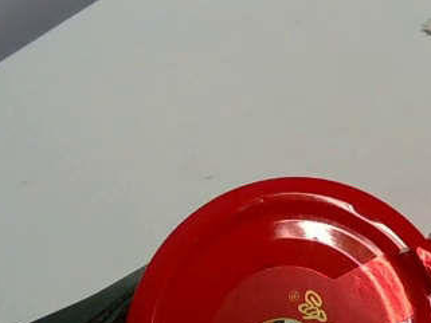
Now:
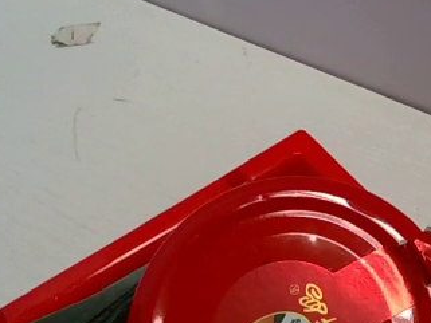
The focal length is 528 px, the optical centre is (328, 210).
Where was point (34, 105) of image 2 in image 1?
[409, 80]
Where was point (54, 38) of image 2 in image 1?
[424, 27]
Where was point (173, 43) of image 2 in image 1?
out of view
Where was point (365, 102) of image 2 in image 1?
out of view
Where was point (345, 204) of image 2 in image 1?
moved
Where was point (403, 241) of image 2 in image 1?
moved
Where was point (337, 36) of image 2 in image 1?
out of view
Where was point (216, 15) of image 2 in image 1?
out of view
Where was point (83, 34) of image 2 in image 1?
out of view
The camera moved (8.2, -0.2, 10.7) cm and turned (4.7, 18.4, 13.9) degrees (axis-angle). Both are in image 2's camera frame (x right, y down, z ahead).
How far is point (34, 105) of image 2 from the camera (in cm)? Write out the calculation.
Match in image 1: (409, 80)
Lens distortion: small
Corrected for the turn = (409, 80) rotated by (-4.7, -18.4, -13.9) degrees = (211, 129)
Shift in x = 211 − 34 = 177 px
Pixels from centre = 211 − 328 = -117 px
Depth = (focal length × move right − pixels from centre × move ahead) ÷ shift = (528 × 8.2 − (-117) × 10.7) ÷ 177 = (4329.6 − (-1251.9)) ÷ 177 = 5581.5 ÷ 177 = 31.5 cm
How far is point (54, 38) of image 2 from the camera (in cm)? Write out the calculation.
Match in image 1: (424, 27)
Lens distortion: small
Corrected for the turn = (424, 27) rotated by (-4.7, -18.4, -13.9) degrees = (213, 76)
Shift in x = 213 − 54 = 159 px
Pixels from centre = 213 − 328 = -115 px
Depth = (focal length × move right − pixels from centre × move ahead) ÷ shift = (528 × 8.2 − (-115) × 10.7) ÷ 159 = (4329.6 − (-1230.5)) ÷ 159 = 5560.1 ÷ 159 = 35.0 cm
